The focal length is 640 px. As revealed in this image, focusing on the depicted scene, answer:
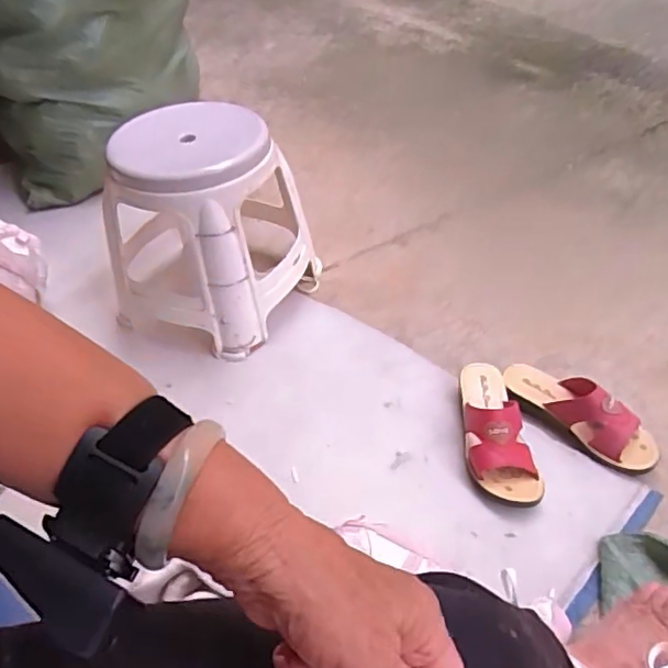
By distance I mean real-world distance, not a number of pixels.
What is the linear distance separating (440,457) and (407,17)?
1.813m

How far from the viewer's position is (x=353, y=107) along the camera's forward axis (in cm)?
181.3

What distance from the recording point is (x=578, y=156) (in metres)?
1.474

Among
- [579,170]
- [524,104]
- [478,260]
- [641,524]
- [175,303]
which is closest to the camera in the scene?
[641,524]

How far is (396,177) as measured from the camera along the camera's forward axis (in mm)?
1394

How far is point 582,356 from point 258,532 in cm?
83.6

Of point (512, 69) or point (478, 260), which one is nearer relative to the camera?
point (478, 260)

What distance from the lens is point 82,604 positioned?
0.256m

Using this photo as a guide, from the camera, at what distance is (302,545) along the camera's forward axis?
0.260 metres

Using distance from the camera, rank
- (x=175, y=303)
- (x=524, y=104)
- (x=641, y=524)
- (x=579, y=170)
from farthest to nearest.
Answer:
(x=524, y=104) → (x=579, y=170) → (x=175, y=303) → (x=641, y=524)

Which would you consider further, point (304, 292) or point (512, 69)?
point (512, 69)

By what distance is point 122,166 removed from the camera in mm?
902

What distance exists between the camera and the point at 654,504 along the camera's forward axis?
817 millimetres

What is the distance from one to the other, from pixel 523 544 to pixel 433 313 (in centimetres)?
42.9

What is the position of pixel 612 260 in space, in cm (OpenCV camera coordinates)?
(49.7, -13.0, 113.4)

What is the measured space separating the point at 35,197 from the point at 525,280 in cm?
106.0

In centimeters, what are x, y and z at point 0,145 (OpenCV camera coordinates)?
(-86.2, -48.7, 164.2)

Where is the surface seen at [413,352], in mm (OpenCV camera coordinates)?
(127, 29, 1012)

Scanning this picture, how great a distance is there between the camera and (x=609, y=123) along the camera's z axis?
5.167ft

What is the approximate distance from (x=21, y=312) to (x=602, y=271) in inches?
40.02

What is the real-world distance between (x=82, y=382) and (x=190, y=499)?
69 mm

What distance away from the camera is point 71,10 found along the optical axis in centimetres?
119.2

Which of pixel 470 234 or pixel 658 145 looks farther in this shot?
pixel 658 145
